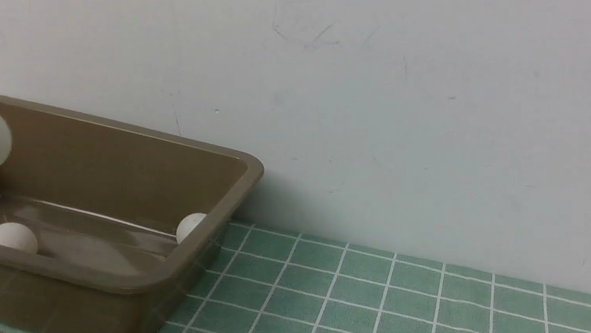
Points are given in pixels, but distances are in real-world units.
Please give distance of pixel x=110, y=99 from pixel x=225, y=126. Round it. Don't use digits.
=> twelve centimetres
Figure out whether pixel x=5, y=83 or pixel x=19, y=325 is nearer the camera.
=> pixel x=19, y=325
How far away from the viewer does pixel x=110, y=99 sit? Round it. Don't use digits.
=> seventy centimetres
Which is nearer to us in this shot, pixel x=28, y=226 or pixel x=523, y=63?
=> pixel x=523, y=63
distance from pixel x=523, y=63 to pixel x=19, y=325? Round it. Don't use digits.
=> forty-five centimetres
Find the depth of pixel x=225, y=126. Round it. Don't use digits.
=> sixty-eight centimetres
